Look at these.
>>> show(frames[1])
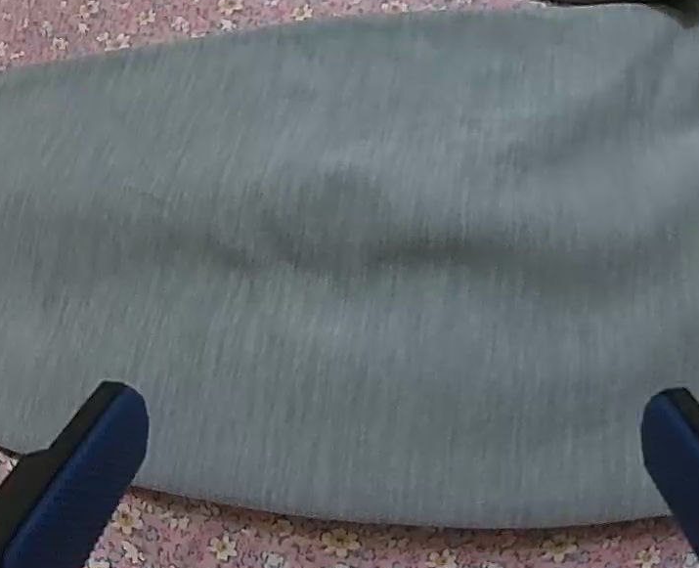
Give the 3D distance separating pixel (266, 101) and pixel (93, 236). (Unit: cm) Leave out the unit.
8.2
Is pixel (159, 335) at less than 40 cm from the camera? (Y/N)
Y.
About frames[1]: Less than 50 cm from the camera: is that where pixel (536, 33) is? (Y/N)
Y.
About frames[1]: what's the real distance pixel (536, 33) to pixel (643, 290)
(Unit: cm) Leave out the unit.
11.2
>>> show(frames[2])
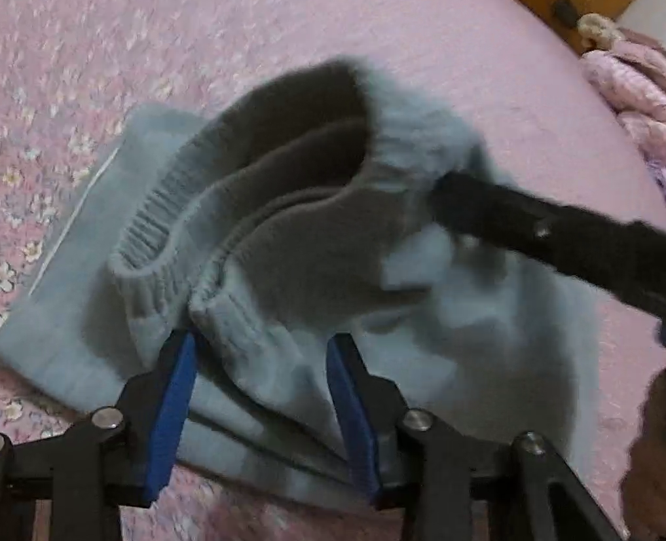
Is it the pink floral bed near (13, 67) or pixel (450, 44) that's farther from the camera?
pixel (450, 44)
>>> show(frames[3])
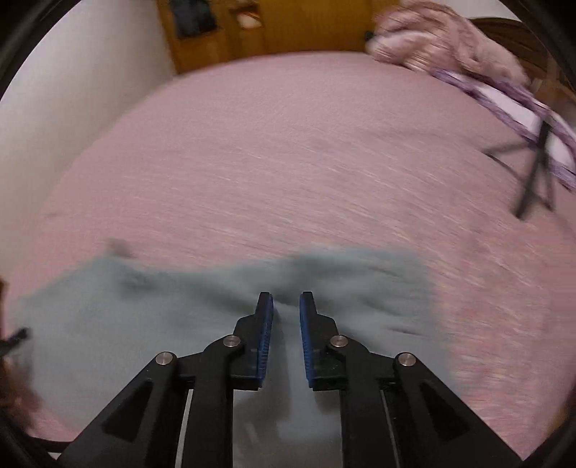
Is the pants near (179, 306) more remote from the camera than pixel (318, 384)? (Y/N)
Y.
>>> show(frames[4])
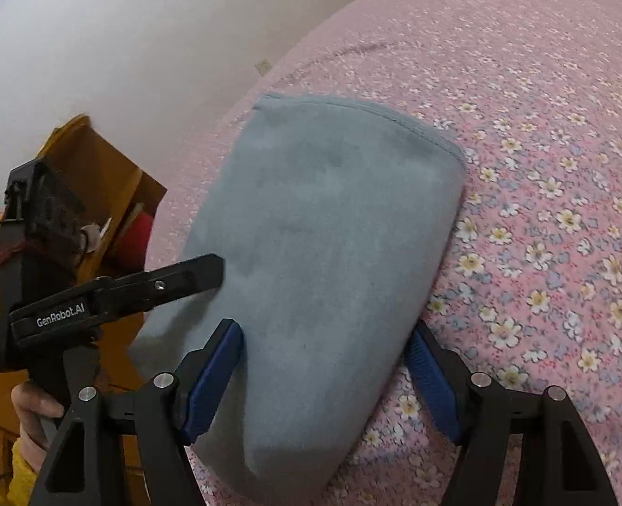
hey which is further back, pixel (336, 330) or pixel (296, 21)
pixel (296, 21)
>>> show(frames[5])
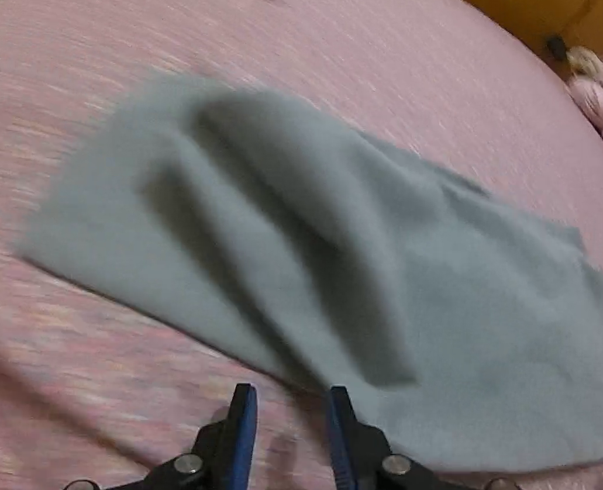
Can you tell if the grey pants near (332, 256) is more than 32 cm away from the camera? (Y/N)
N.
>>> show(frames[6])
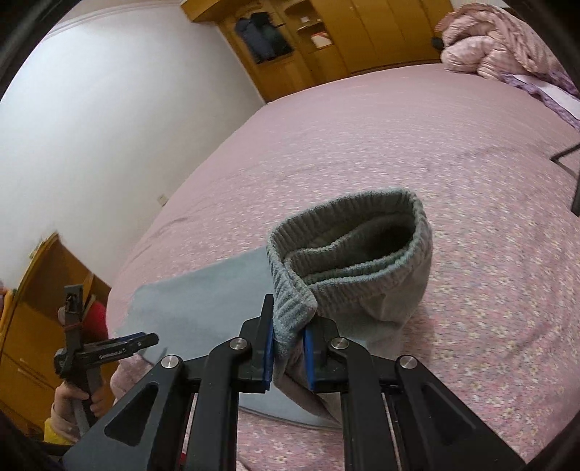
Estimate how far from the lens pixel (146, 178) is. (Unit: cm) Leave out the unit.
146.4
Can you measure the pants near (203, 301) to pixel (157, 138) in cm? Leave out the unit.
188.6
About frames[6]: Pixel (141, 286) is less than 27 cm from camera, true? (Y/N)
N.
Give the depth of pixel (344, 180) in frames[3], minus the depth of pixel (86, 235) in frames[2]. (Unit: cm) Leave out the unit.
7.8
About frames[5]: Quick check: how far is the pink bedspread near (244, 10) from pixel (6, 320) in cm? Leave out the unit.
35.9
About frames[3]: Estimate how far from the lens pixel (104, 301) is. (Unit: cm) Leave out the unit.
15.7
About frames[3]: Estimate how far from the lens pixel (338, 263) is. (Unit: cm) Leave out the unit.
16.3
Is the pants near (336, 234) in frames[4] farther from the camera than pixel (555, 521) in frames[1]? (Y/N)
N.
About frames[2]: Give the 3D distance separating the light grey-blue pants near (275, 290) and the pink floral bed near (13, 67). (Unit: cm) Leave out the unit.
19.4
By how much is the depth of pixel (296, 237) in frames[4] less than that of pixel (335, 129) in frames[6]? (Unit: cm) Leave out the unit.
39.5
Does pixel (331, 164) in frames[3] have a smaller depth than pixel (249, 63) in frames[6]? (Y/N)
Y.
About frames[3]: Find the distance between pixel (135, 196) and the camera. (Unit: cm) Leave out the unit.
25.5
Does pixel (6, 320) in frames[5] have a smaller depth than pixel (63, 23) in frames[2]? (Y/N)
Y.
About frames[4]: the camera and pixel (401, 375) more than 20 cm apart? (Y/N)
N.
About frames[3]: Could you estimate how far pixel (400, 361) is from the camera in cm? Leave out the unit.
6.5
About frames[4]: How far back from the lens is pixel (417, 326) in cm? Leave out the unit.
9.3
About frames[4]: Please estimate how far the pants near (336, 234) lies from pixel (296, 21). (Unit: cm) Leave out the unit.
175.2
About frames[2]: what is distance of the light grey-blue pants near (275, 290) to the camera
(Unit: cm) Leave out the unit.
14.6
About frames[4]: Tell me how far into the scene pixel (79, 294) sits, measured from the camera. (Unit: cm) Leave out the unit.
9.9
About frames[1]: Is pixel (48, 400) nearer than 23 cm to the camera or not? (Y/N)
Y.
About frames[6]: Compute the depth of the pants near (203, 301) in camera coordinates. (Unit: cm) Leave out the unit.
29.2
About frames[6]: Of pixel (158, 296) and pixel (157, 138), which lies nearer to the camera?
pixel (158, 296)
